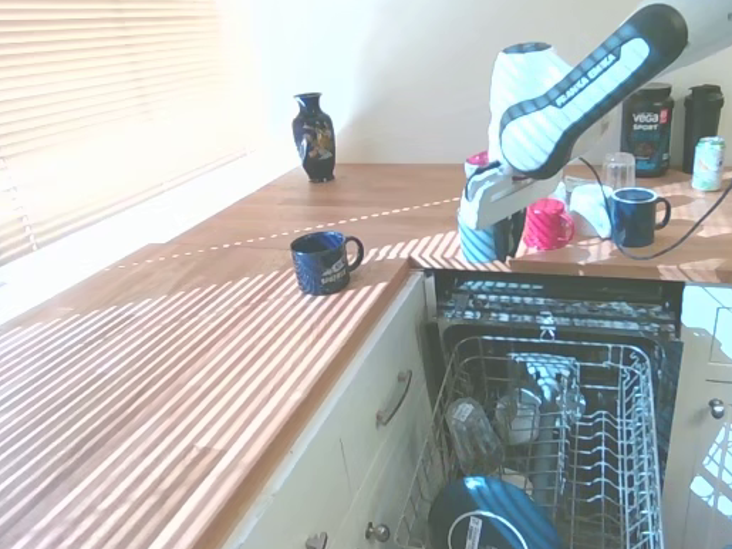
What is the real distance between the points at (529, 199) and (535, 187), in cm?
2.2
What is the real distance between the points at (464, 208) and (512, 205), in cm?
8.7
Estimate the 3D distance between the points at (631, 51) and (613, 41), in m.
0.022
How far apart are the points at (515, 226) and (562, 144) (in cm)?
28.2
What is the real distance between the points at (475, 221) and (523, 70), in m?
0.221
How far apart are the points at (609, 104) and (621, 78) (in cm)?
3.0
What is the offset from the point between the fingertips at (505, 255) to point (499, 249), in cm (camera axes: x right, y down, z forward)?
-1.1, -1.0, -1.4
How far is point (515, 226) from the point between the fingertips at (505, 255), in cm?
6.3
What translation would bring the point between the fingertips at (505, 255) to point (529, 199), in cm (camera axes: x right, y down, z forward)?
3.2, -9.0, -5.9
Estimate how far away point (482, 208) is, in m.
0.825
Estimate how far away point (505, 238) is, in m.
0.913
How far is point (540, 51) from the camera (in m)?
0.738
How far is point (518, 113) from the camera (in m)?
0.672
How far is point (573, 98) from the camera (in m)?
0.623
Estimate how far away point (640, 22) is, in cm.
56.1
